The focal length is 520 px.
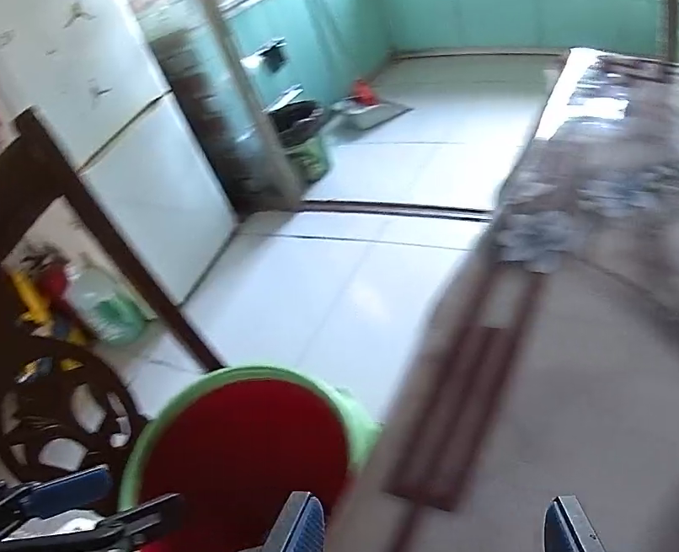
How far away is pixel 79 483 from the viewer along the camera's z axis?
0.840 ft

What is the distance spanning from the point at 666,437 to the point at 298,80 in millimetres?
2170

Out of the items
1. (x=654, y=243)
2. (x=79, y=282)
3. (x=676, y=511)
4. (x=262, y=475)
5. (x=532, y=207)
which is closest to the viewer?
(x=676, y=511)

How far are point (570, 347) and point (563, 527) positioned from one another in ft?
0.734

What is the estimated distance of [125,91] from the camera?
1457 mm

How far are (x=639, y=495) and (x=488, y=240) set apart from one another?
0.725ft

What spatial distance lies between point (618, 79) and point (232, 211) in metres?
1.612

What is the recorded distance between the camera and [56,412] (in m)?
0.473

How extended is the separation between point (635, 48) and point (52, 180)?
8.405ft

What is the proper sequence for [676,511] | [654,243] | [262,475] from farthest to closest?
[262,475], [654,243], [676,511]

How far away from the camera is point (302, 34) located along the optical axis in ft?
6.923

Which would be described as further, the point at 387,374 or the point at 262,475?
the point at 387,374

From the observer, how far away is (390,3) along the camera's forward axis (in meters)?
2.563

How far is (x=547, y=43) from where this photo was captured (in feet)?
7.650

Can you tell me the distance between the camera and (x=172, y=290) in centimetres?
174.2

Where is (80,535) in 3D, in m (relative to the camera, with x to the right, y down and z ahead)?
(-0.116, 0.102, 0.182)

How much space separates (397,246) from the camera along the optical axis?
5.233 feet

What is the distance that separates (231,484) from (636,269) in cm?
45.1

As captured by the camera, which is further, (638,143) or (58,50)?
(58,50)

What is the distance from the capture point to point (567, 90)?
523 mm

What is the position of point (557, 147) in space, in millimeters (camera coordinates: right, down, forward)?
(196, -127, 446)

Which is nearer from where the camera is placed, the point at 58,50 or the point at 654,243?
the point at 654,243

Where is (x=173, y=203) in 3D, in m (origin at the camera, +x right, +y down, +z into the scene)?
(-0.566, -0.258, 1.699)
